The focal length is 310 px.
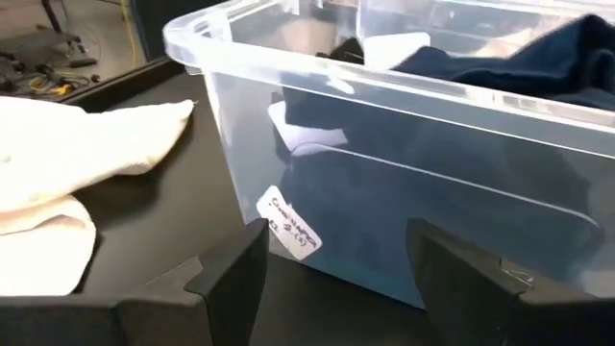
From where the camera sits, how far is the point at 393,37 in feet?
0.78

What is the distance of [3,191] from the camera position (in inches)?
9.00

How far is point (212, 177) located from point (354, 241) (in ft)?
0.53

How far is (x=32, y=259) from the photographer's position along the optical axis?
0.693 ft

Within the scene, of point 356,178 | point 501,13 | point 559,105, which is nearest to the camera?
point 559,105

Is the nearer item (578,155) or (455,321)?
(455,321)

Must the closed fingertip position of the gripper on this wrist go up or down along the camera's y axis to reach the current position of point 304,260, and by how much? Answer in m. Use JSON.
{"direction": "down", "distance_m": 0.040}

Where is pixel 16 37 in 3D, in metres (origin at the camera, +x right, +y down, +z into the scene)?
(-2.406, -1.141, 2.531)

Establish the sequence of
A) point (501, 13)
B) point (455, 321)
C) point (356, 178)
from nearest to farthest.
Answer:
point (455, 321) → point (356, 178) → point (501, 13)

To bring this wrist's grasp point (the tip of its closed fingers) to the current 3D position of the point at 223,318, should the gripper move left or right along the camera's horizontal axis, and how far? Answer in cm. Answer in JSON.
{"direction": "left", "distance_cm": 2.9}

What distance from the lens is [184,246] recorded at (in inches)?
8.94

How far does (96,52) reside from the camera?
2.69 m

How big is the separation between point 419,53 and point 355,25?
2.67 inches

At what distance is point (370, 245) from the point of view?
182 mm

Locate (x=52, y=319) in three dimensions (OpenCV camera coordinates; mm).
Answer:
(-29, 16, 35)

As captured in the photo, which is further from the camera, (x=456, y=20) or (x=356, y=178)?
(x=456, y=20)

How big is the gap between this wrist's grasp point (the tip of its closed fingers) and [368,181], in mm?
52

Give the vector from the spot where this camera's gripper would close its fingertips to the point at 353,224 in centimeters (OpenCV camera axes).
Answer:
(1.4, 0.8, 6.8)

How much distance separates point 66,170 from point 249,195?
6.55 inches

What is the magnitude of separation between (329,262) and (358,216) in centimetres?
5.2

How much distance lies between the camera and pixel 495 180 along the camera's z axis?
12.8 centimetres

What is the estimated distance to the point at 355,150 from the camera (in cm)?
14.7

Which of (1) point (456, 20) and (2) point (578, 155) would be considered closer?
(2) point (578, 155)

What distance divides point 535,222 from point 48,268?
0.935 ft

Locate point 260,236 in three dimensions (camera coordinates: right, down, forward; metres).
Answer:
(-0.015, 0.018, 0.092)

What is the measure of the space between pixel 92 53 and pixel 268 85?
3301 millimetres

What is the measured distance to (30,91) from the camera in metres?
2.08
